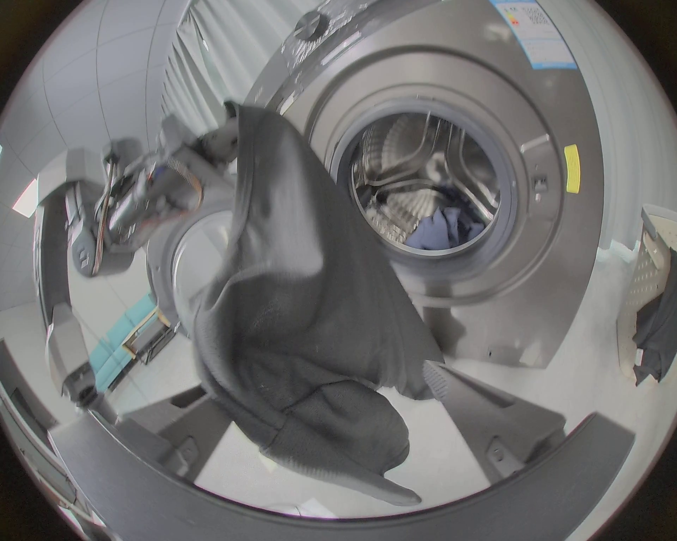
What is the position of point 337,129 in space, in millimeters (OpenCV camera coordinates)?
(-3, -237, 262)

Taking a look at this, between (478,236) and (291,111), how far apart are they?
0.422m

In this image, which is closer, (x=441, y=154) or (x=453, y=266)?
(x=453, y=266)

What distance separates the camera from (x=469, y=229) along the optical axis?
15.87 inches

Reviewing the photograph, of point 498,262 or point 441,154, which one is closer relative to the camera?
point 498,262

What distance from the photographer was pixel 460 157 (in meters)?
0.372

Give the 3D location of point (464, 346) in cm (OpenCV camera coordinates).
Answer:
(31.3, 19.1, 38.2)

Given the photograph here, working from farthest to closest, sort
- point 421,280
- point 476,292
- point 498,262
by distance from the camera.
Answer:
point 421,280
point 476,292
point 498,262

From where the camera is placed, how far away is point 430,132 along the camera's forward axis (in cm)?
37.5

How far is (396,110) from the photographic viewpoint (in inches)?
7.49

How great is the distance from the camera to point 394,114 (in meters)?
0.201

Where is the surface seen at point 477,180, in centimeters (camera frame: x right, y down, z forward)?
(36.6, -23.6, 38.4)

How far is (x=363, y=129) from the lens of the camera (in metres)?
0.241

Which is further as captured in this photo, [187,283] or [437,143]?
[437,143]

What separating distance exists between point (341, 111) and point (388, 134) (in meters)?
0.307

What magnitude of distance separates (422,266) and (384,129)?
423 mm

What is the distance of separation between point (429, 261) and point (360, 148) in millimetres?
273

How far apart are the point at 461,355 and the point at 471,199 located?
427 mm

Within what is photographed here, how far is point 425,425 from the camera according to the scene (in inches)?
13.23

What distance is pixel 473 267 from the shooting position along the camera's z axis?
26.7cm

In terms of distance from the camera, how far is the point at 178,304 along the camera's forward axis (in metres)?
0.323

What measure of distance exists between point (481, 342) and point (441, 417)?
0.688 feet

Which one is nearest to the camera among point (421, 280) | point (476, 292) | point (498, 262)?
point (498, 262)
